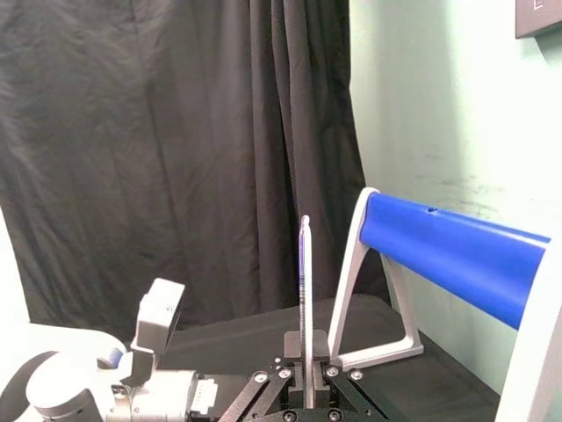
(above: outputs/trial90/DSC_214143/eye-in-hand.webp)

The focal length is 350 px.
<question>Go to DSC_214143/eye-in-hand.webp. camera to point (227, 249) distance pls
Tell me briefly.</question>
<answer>Around 118.6 cm.</answer>
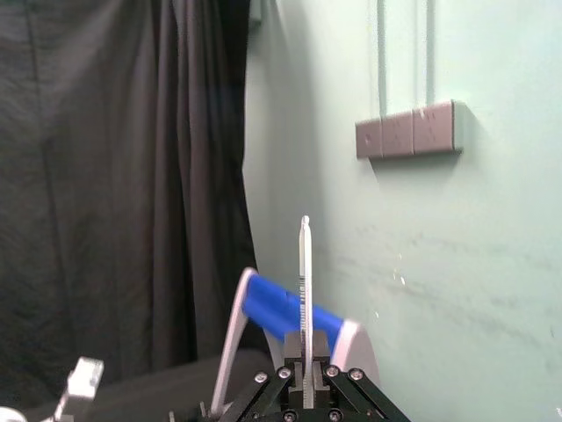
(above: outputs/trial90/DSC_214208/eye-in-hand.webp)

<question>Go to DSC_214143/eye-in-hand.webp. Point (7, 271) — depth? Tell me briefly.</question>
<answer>Around 135.2 cm.</answer>
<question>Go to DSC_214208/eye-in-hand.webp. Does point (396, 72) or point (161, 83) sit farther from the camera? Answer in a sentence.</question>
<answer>It would be point (161, 83).</answer>
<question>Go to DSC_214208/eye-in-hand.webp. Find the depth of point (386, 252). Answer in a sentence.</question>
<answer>I'd estimate 84.7 cm.</answer>
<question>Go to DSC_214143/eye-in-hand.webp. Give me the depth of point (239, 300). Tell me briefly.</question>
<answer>Around 119.3 cm.</answer>
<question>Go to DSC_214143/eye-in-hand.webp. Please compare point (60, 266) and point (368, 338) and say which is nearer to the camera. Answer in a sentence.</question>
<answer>That's point (368, 338).</answer>
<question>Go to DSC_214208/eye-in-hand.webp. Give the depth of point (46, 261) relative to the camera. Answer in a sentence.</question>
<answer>Its depth is about 117.1 cm.</answer>
